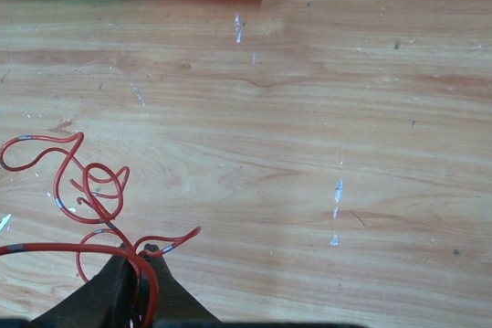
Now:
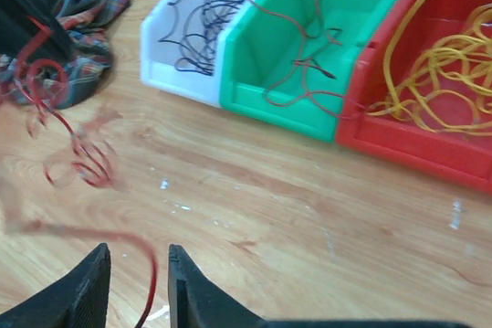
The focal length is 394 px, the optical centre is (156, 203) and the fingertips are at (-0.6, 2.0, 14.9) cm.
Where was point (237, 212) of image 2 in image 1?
[47, 97]
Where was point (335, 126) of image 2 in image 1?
out of view
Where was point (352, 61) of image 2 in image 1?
out of view
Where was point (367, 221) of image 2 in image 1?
[167, 62]
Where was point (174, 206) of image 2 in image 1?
out of view
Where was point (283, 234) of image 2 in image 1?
[95, 102]
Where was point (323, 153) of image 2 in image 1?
[112, 7]
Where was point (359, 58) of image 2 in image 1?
out of view
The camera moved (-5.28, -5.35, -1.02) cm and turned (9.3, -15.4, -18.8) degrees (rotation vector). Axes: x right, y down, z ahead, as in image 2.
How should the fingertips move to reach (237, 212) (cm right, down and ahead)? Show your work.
Match in image 1: (47, 97)
Lens distortion: small
With the camera's turn undone = (47, 97) rotated by (-9.3, 15.4, 18.8) degrees = (183, 154)
Shift in y = 154 - 212 = -58 px
Pixels from centre = 154 - 203 = -49 px
Depth = (focal length * move down - pixels from centre * move ahead) / shift = (394 * (-5.35) - (-49) * (-1.02)) / (-58) = (-2107.9 - 49.98) / (-58) = -2157.88 / (-58) = 37.2 cm
Right of the camera = (x - centre x) * depth / focal length = (237 - 156) * 37.2 / 394 = 7.6 cm
Down from the camera = (y - centre y) * depth / focal length = (212 - 203) * 37.2 / 394 = 0.8 cm
Offset = (right, down, depth) - fingertips = (7.6, 0.8, 37.2) - (-0.6, 2.0, 14.9) = (8.2, -1.2, 22.3) cm
If I closed now, would that point be between the fingertips? no
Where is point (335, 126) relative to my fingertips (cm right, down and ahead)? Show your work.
Match in image 1: out of view, so can't triangulate
Depth by eye ≈ 31.9 cm
Right of the camera = (x - centre x) * depth / focal length = (335 - 156) * 31.9 / 394 = 14.5 cm
Down from the camera = (y - centre y) * depth / focal length = (126 - 203) * 31.9 / 394 = -6.2 cm
Offset = (right, down, depth) - fingertips = (14.5, -6.2, 31.9) - (-0.6, 2.0, 14.9) = (15.1, -8.2, 17.0) cm
If I closed now, would that point be between the fingertips? no
